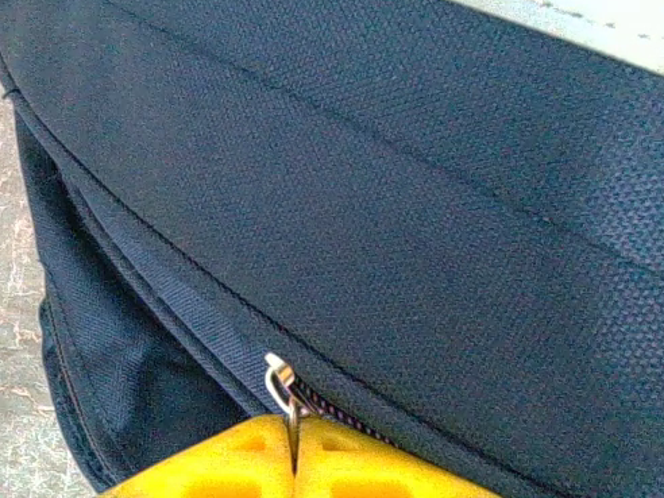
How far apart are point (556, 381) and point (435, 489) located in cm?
2.2

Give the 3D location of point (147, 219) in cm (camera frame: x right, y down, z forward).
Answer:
(-3.7, -0.6, 10.5)

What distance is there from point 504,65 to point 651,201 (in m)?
0.027

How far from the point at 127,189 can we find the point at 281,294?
1.77 inches

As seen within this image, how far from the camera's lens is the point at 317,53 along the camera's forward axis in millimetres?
91

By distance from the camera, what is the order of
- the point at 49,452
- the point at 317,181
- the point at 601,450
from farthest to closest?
1. the point at 49,452
2. the point at 317,181
3. the point at 601,450

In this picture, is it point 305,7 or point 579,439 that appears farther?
point 305,7

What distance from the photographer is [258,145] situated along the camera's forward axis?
9.6cm

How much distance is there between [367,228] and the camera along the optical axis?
0.276ft

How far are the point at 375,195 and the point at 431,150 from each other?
0.011m

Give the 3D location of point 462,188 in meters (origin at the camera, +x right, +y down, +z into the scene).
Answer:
(0.019, -0.009, 0.079)

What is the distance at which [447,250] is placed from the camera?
0.079m

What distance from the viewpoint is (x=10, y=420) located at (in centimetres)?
24.9

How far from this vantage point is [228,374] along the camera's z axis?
10.8 centimetres

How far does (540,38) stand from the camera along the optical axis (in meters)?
0.076

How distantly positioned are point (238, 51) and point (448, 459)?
0.079m

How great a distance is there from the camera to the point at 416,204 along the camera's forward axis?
82mm

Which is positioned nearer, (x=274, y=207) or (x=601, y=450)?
(x=601, y=450)

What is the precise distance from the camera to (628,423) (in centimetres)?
6.8

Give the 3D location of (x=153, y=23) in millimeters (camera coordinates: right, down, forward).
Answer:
(-39, -49, 111)

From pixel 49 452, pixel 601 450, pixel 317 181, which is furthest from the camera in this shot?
pixel 49 452
